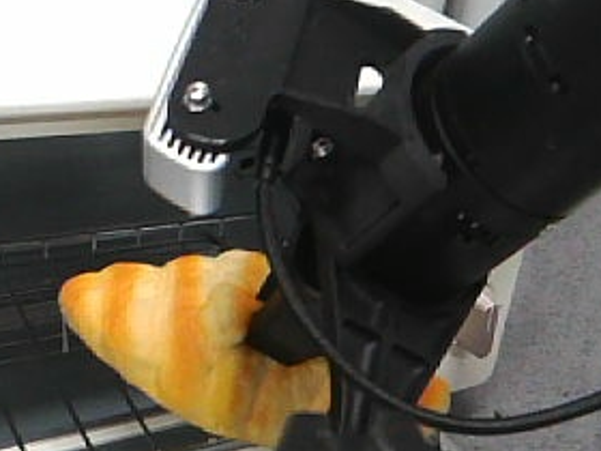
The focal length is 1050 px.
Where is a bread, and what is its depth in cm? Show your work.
Position in the image: (170, 323)
Edges: (151, 264), (254, 441)
Span in the image = √((254 − 151)² + (441 − 264)²) = 205 px
Actual span ≈ 7.7 cm
Depth = focal length × actual span / span in the image = 1050 × 7.7 / 205 = 39.4 cm
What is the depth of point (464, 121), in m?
0.274
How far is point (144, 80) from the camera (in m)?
0.395
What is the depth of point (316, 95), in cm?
28.2
